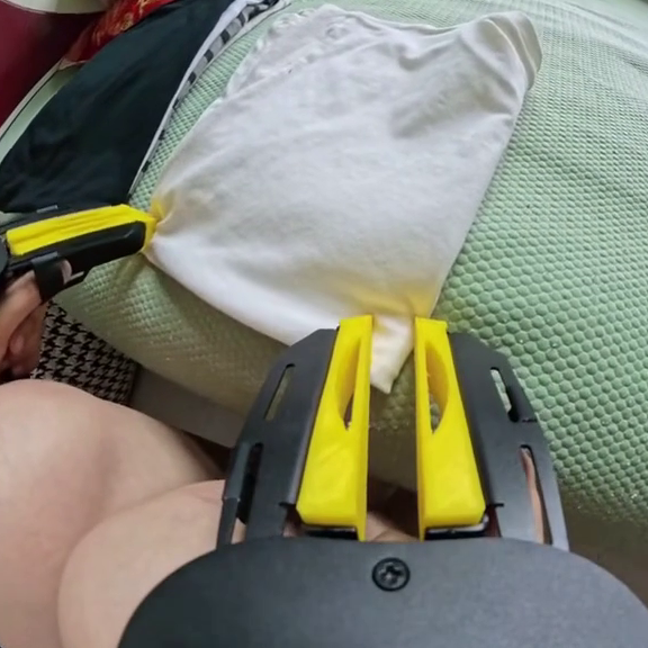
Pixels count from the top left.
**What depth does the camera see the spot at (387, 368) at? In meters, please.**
The camera sees the spot at (387, 368) at a depth of 0.158m.

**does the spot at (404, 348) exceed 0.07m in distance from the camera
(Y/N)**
Y

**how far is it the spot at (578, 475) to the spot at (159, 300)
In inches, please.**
The spot at (159, 300) lies at a distance from the spot at (578, 475) of about 12.0in.

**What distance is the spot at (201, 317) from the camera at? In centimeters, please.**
The spot at (201, 317) lies at roughly 21.5cm from the camera.

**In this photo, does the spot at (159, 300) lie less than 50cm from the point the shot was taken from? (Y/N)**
Y

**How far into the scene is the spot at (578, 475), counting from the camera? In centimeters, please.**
The spot at (578, 475) is at a depth of 12.4cm.

